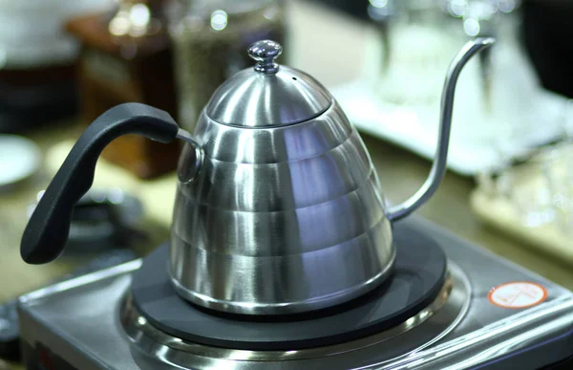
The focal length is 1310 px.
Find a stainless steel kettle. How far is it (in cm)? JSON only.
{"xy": [258, 191], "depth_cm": 82.3}
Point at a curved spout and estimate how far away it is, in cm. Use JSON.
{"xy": [443, 131], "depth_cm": 89.7}
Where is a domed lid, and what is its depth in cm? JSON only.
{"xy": [267, 93], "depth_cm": 83.9}
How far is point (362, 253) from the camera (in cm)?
84.8
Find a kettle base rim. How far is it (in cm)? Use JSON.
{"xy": [284, 305], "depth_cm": 83.2}
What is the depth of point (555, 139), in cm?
134.1
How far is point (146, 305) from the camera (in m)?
0.877
